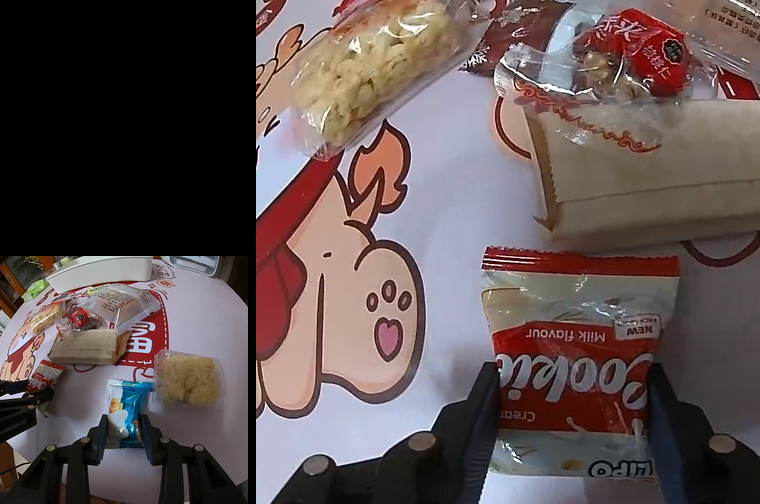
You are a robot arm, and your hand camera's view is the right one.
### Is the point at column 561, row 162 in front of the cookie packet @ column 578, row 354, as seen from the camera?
no

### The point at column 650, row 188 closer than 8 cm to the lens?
no

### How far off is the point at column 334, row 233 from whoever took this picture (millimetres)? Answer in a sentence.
Along the camera's viewing axis, the point at column 334, row 233 is 157 mm out.

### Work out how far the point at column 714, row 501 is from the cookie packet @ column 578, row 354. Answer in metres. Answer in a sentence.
The point at column 714, row 501 and the cookie packet @ column 578, row 354 sit about 0.060 m from each other.

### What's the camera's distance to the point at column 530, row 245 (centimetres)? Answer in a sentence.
The camera is separated from the point at column 530, row 245 by 13.8 cm.

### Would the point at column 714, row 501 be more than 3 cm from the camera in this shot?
yes

